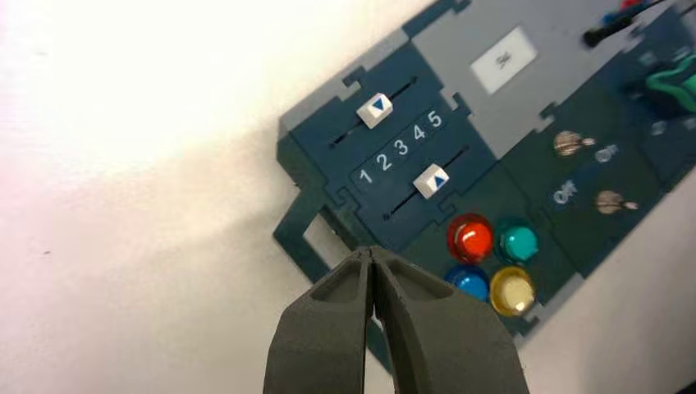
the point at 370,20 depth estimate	30 centimetres.
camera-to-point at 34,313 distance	25 centimetres.
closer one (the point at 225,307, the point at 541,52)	The point at 541,52.
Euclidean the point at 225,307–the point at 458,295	24 centimetres.
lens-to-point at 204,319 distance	27 centimetres.
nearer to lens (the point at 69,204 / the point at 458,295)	The point at 458,295.
